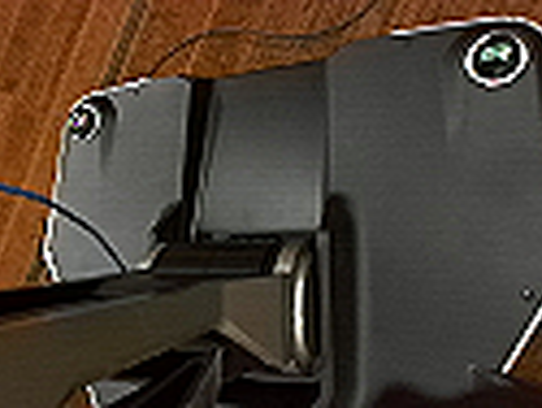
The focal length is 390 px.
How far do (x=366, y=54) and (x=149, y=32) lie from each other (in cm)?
64.8

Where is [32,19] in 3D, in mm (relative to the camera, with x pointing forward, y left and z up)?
(1073, 638, 496)

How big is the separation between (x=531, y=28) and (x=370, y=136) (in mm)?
185

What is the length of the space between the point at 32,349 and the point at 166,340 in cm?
6.7

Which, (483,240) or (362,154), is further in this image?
(362,154)

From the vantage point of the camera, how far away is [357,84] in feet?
1.434

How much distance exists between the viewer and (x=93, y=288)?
253mm

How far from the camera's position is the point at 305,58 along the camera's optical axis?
75.4 cm

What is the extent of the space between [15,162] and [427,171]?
1.066 meters

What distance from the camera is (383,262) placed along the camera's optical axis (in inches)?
15.71

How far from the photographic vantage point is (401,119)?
1.367ft

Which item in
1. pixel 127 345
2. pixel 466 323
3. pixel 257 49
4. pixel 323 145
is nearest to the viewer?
pixel 127 345

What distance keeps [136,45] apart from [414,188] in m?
0.779

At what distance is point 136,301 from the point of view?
0.198 meters

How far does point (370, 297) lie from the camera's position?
0.396 metres

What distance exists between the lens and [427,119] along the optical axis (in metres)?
0.407

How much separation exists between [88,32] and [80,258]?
0.685m

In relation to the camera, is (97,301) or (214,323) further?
(214,323)

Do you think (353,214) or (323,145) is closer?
(353,214)

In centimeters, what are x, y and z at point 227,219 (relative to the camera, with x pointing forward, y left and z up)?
(50.1, 5.5, -1.9)

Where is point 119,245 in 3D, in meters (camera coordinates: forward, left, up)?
(0.522, 0.198, -0.054)

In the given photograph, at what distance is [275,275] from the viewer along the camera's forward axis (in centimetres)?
32.7

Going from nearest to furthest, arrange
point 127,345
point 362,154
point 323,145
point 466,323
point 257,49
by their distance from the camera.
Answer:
point 127,345 < point 466,323 < point 362,154 < point 323,145 < point 257,49
